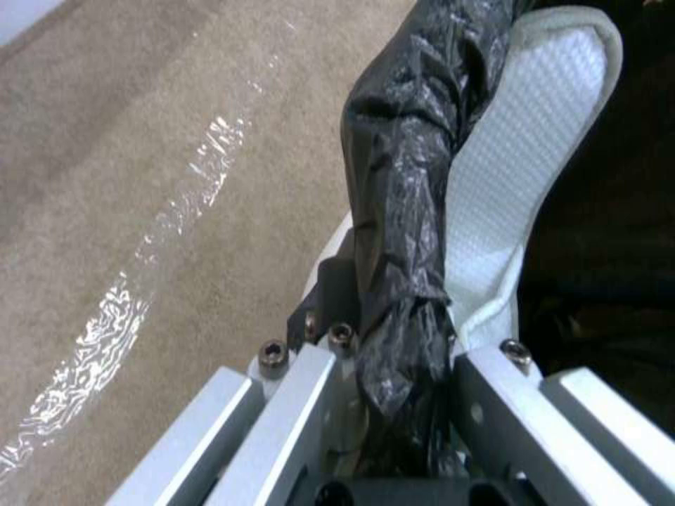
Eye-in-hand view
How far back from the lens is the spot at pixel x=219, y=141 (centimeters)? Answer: 47.7 centimeters.
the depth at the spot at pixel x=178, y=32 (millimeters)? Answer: 518 millimeters.
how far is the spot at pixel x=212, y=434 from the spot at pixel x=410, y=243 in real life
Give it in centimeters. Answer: 6.0 centimeters.
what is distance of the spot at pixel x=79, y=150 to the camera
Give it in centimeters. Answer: 41.1 centimeters.
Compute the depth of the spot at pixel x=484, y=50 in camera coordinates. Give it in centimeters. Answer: 11.4 centimeters.
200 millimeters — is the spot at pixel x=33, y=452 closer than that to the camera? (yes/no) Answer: No.
